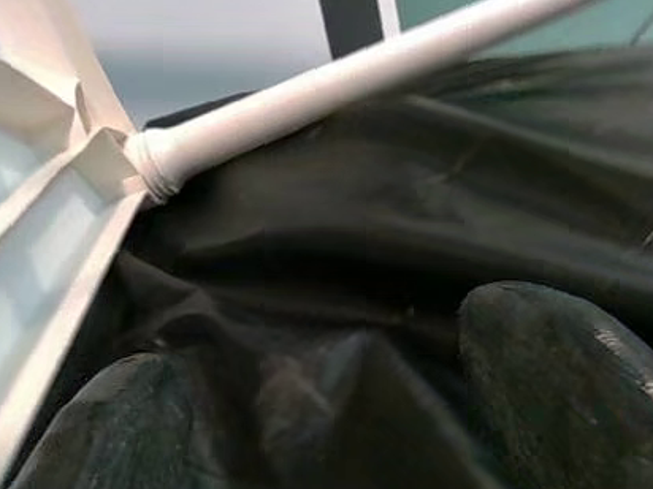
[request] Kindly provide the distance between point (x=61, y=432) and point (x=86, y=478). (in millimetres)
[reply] Just about 8 mm.
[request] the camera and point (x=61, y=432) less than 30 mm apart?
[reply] No
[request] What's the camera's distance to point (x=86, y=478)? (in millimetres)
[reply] Its depth is about 63 mm.
